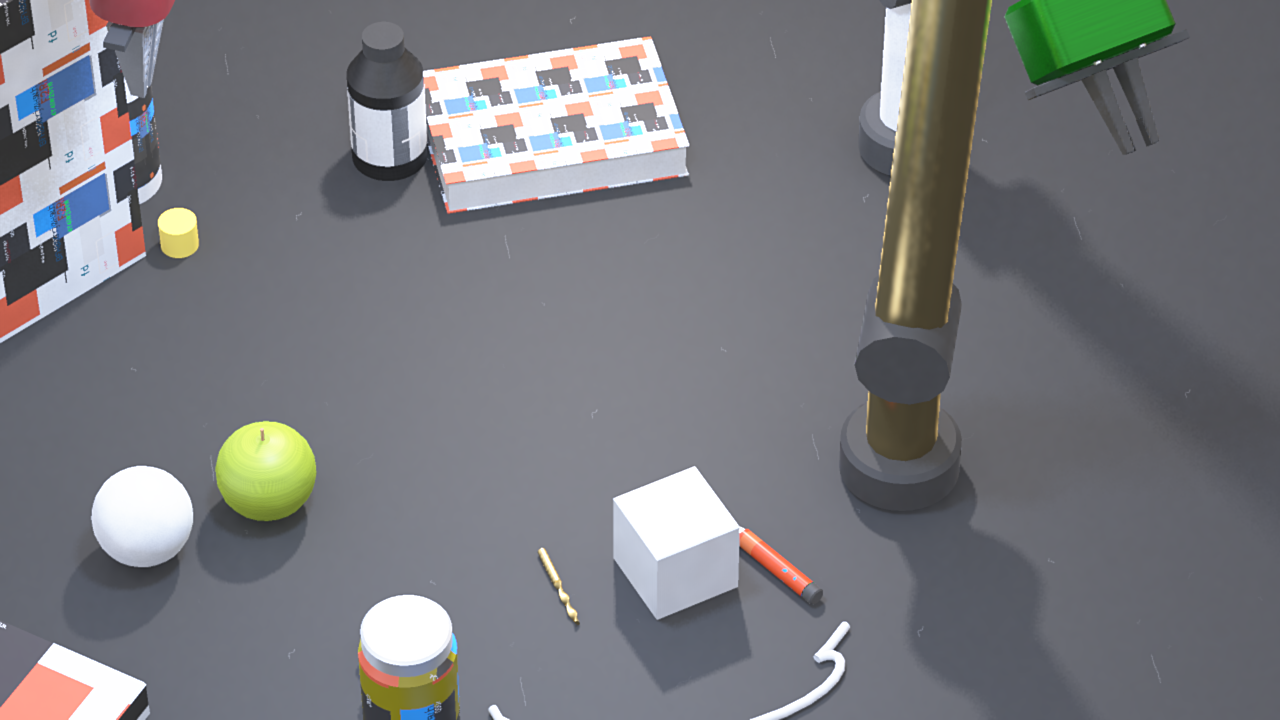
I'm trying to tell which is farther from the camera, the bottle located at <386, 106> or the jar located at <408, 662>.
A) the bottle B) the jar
A

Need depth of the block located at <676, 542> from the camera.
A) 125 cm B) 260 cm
B

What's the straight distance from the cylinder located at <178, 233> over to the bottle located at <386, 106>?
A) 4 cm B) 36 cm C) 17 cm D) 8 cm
C

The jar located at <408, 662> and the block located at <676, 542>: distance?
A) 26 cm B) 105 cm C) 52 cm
A

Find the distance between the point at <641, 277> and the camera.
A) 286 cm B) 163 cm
A

